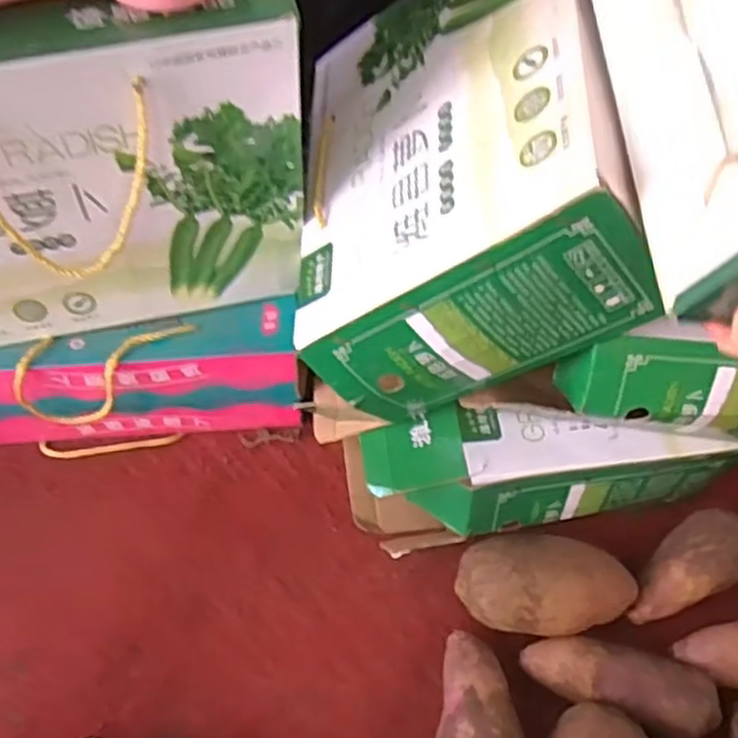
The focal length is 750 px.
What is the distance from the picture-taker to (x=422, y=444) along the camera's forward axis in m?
0.695

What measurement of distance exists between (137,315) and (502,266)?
1.173 feet

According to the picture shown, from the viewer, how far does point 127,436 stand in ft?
2.623

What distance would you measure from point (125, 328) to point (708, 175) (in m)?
0.504

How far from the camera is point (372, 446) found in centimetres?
70.2

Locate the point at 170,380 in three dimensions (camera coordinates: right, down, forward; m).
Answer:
(-0.188, 0.013, 0.713)

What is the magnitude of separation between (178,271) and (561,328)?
33.4cm

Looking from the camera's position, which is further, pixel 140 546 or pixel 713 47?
pixel 140 546

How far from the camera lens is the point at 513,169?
533 millimetres

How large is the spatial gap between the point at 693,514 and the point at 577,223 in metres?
0.390

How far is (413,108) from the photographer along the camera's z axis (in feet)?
2.160

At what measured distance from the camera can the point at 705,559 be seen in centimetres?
70.6

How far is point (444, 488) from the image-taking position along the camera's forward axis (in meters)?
0.688

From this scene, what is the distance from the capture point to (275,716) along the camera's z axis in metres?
0.656

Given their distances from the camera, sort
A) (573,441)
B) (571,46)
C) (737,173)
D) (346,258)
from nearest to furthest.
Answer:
1. (737,173)
2. (571,46)
3. (346,258)
4. (573,441)

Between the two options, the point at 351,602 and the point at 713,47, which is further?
the point at 351,602

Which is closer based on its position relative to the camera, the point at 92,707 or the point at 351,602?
the point at 92,707

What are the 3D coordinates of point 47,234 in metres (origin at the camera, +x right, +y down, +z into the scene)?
(-0.259, -0.105, 0.617)

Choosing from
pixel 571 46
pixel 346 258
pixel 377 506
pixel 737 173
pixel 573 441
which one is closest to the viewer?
pixel 737 173

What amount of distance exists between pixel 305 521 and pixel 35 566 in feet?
0.886

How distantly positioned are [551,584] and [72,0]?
573 mm

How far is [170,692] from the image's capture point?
2.158 ft

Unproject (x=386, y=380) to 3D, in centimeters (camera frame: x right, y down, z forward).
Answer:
(1.3, 1.2, 62.6)
